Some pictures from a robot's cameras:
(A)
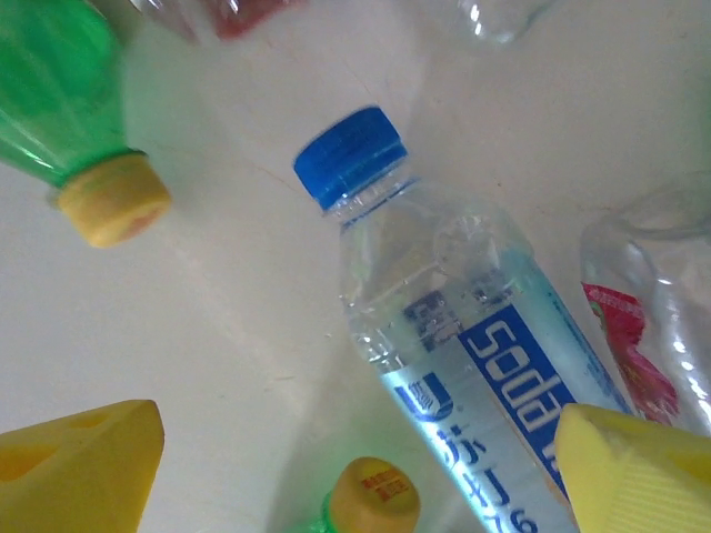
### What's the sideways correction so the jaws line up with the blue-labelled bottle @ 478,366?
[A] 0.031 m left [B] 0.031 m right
[B] 0.031 m right

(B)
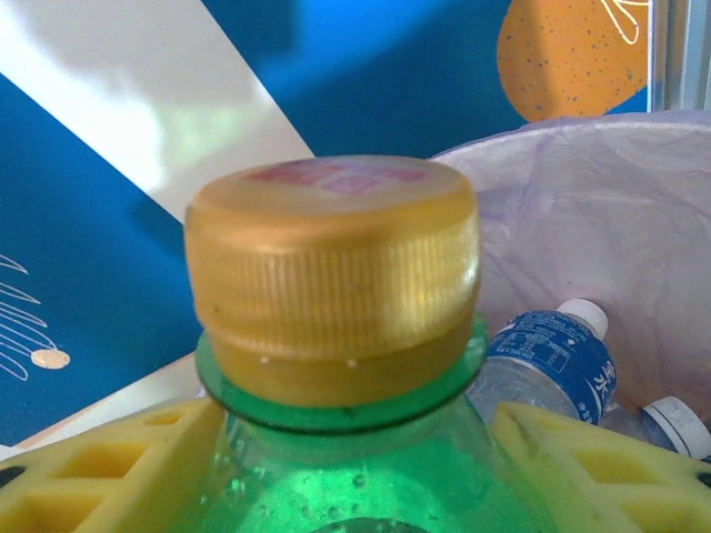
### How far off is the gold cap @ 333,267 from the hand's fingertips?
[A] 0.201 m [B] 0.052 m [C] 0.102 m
[B] 0.052 m

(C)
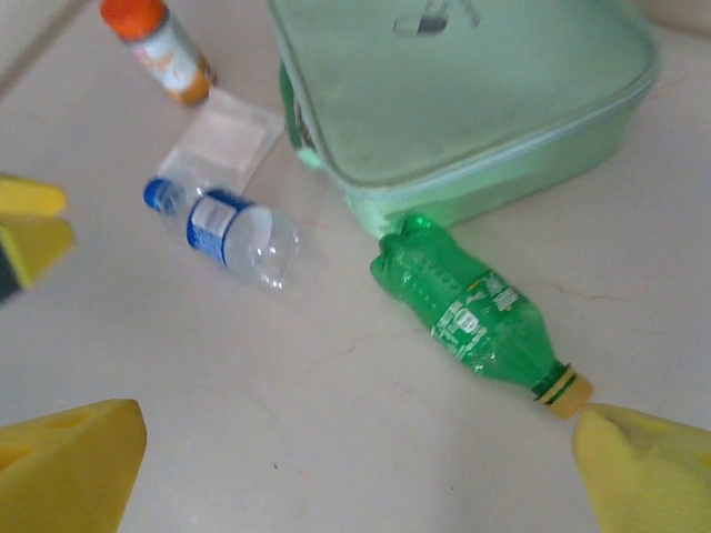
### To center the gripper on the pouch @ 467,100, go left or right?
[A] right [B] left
[A] right

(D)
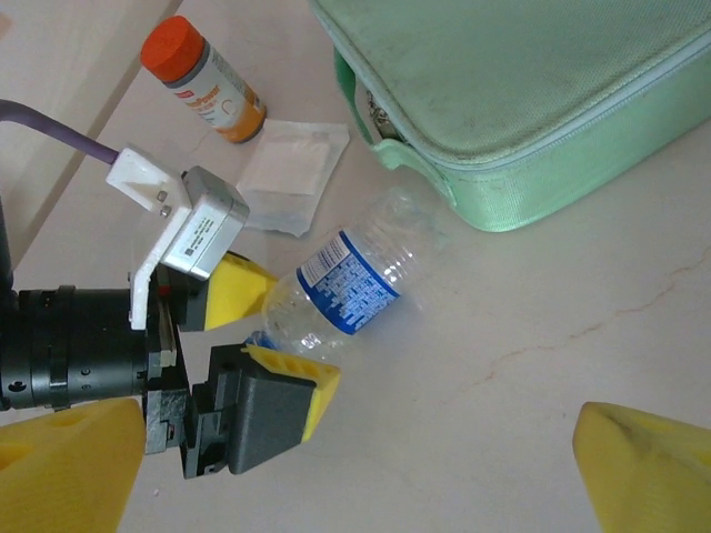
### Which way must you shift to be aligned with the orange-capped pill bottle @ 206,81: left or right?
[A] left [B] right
[A] left

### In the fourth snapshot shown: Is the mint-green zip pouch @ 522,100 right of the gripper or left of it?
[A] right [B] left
[A] right

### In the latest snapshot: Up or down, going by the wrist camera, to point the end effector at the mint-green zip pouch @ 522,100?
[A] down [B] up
[B] up

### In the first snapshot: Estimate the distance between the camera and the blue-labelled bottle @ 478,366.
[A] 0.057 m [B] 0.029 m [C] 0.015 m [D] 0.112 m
[D] 0.112 m

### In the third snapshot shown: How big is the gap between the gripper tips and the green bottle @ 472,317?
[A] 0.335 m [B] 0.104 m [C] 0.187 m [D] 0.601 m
[C] 0.187 m

